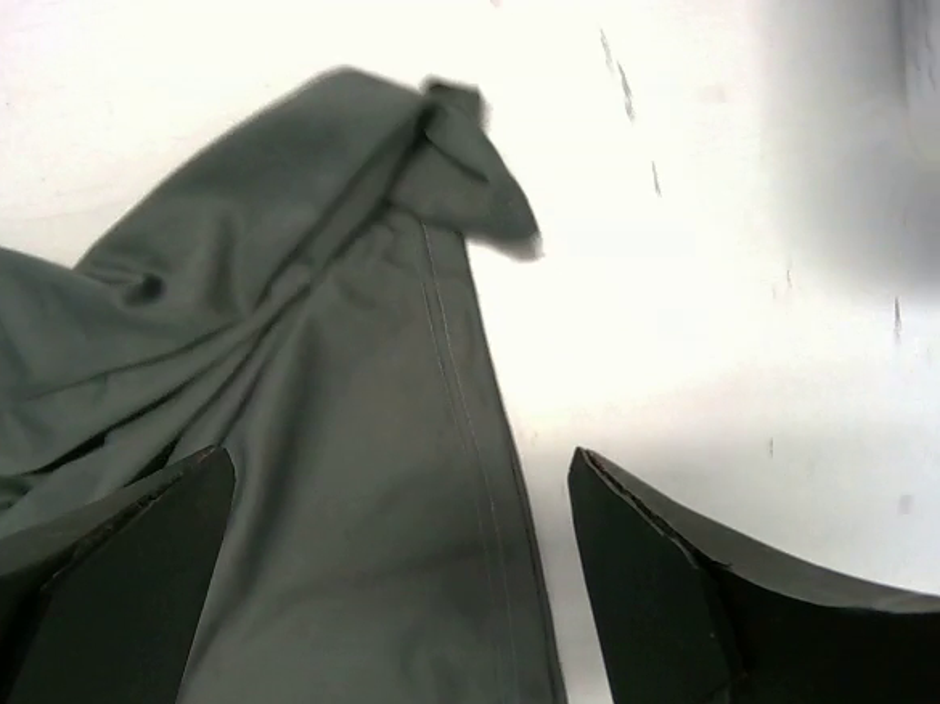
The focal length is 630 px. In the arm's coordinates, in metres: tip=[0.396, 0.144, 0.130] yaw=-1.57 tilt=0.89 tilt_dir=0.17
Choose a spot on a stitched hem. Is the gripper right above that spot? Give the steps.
Stitched hem: at (463, 401)
Where the gripper would land: (466, 432)
Gap right in the image ≈ -0.001 m
Gap up in the image ≈ 0.013 m
Image right, in the arm's axes = (cos(yaw), sin(yaw)) = (cos(-1.57), sin(-1.57)) = (0.001, -1.000)
Image up, in the arm's axes = (-sin(yaw), cos(yaw)) = (1.000, 0.001)
Move = gap right × image right + gap up × image up = -0.001 × (0.001, -1.000) + 0.013 × (1.000, 0.001) = (0.013, 0.001) m
New position = tip + move = (0.396, 0.144) + (0.013, 0.001) = (0.409, 0.145) m
Distance to move = √(0.013² + 0.001²) = 0.013 m
Lined up (within 0.02 m)? 0.013 < 0.02, so yes
